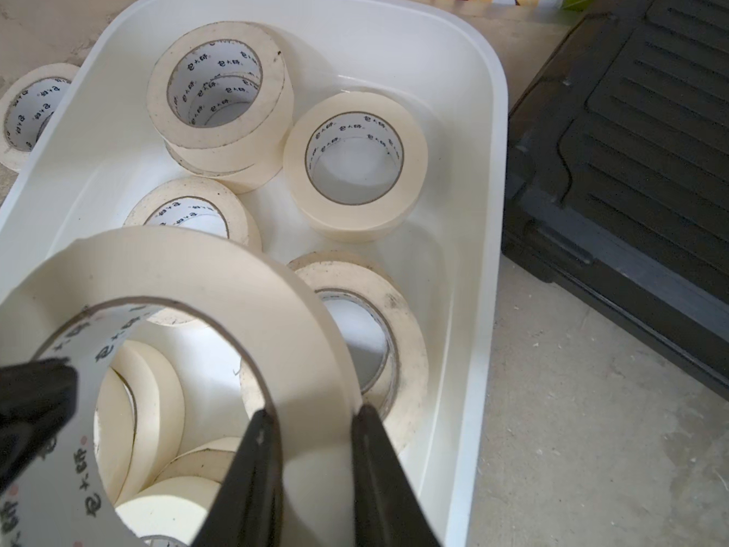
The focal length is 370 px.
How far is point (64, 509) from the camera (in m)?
0.110
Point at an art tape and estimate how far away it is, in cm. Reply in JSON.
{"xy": [70, 314], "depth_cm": 9.9}
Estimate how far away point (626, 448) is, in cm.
24.7
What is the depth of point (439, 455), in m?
0.205
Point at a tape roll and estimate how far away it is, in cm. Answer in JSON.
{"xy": [356, 144], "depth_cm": 34.2}
